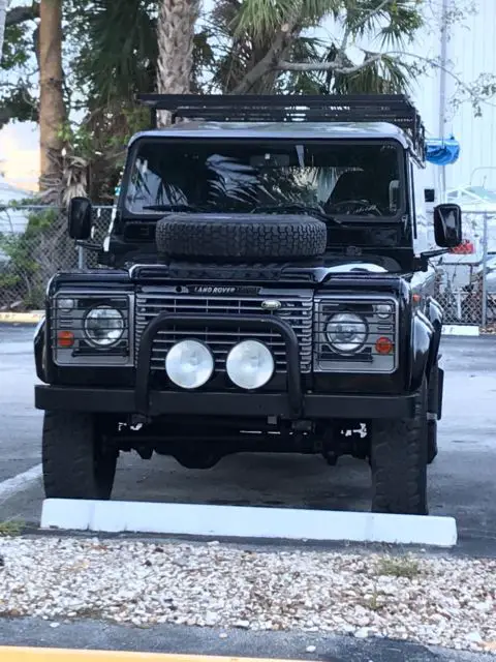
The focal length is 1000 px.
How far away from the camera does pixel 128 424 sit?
220 inches

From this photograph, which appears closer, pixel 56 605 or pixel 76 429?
pixel 56 605

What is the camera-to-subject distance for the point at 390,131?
21.0 feet

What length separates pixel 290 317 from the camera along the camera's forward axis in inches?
196

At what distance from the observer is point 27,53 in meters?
18.9

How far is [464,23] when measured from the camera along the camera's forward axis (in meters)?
26.0

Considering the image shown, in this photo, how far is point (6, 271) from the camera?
17344 mm

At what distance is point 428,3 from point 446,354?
22.9 ft

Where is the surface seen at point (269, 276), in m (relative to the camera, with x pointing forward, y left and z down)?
(5.07, -0.11, -0.27)

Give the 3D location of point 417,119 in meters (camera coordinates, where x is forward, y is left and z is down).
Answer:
(7.36, -1.25, -1.55)

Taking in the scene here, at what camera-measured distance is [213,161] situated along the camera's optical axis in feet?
21.3

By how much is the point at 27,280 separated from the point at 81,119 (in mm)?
2950

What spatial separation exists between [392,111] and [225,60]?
29.9 feet

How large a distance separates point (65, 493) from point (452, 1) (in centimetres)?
1571

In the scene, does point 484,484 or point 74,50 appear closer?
point 484,484

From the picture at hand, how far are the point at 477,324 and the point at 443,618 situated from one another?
40.7 ft

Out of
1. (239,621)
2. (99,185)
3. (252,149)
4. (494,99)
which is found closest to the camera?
(239,621)

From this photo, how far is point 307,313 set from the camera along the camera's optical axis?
16.3 ft

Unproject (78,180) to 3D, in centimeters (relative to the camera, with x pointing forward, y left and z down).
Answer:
(1706, 290, -256)

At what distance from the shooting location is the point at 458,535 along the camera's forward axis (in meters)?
5.53

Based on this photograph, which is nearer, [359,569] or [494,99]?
[359,569]

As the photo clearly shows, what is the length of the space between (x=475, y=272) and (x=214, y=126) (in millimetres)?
10277

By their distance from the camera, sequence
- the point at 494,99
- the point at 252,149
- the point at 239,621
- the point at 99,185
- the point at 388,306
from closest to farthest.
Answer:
1. the point at 239,621
2. the point at 388,306
3. the point at 252,149
4. the point at 99,185
5. the point at 494,99
